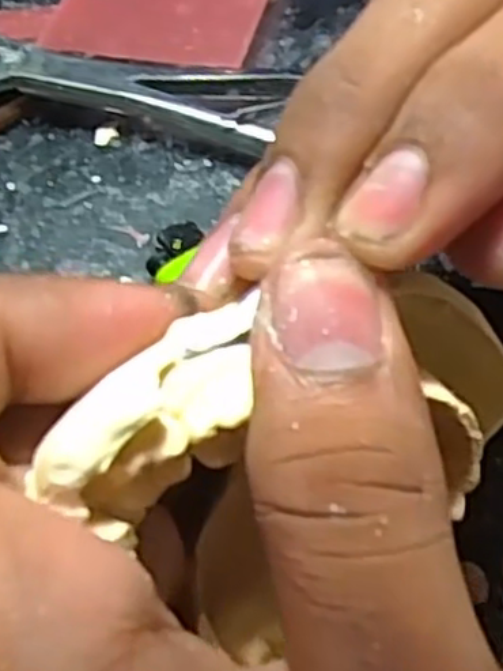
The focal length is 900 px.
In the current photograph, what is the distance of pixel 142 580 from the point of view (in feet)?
0.347

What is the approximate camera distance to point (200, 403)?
0.385ft

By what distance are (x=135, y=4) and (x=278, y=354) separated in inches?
9.18

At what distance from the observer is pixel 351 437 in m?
0.108

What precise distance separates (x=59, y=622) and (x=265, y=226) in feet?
0.181

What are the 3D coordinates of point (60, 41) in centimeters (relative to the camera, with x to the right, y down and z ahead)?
(-6.7, -10.3, 30.7)

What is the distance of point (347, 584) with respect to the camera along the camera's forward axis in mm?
102

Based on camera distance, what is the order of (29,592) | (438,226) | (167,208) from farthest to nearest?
(167,208), (438,226), (29,592)

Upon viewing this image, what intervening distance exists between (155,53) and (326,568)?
23.2 centimetres

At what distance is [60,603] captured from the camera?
9.4cm

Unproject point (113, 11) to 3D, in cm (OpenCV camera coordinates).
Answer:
(-4.9, -11.4, 30.9)

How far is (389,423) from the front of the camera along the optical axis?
11.1 centimetres

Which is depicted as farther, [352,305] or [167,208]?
[167,208]

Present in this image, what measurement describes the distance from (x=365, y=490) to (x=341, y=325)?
2.1 cm

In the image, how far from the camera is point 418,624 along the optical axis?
0.327 feet

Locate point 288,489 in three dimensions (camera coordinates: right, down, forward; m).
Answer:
(0.004, 0.018, 0.107)

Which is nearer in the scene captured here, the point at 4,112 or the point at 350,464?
the point at 350,464

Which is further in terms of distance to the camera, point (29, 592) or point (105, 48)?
point (105, 48)

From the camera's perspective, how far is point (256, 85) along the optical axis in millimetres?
292

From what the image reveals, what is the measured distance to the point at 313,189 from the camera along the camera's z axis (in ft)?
0.391

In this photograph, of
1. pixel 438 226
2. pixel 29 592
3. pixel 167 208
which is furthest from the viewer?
pixel 167 208

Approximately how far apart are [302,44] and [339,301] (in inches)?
8.83

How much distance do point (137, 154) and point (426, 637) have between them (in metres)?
0.226
